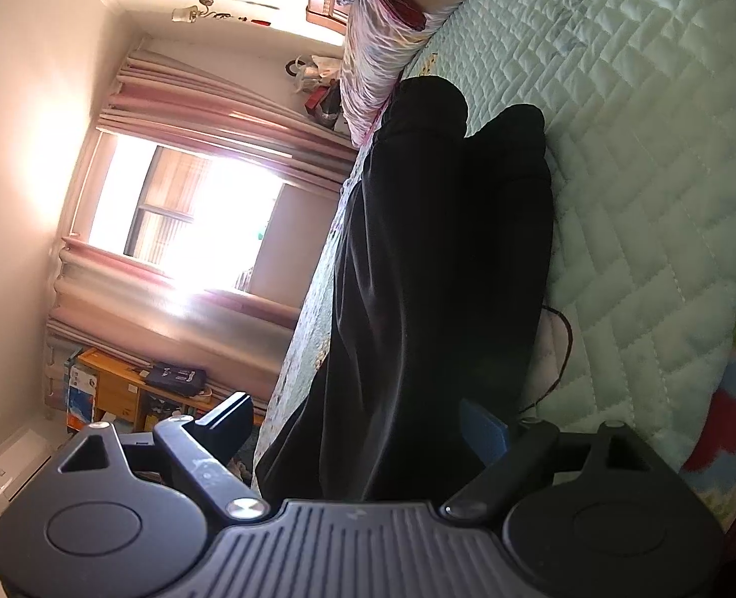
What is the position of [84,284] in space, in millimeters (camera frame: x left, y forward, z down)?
(2217, 2351, -127)

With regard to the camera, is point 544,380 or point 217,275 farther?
point 217,275

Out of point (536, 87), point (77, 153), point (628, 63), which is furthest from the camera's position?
point (77, 153)

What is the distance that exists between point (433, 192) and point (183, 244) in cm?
296.6

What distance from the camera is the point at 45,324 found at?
2.267 m

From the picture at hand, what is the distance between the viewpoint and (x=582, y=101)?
0.150 metres

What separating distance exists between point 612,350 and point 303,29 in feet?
8.015

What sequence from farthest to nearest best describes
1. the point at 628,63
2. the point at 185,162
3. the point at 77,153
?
the point at 185,162
the point at 77,153
the point at 628,63

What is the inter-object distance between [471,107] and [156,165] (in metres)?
3.116

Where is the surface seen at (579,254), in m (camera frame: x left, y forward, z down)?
(-0.085, 0.134, -0.018)

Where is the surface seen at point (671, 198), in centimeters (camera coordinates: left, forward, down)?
(-10.0, 9.1, -3.4)

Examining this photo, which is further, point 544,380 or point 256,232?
point 256,232

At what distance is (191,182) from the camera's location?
2.689m

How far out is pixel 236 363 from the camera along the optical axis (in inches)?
100.41

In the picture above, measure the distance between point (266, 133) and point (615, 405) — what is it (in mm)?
2717

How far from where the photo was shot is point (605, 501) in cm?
5.1

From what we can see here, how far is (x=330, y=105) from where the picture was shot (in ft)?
7.286

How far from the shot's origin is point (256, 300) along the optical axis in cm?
259.0

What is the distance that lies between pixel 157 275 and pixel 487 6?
270.9 cm

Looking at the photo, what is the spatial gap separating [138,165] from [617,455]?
3413 mm

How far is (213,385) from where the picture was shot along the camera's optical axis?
2.547 metres

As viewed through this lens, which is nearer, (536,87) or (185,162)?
(536,87)

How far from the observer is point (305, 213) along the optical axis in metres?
2.631
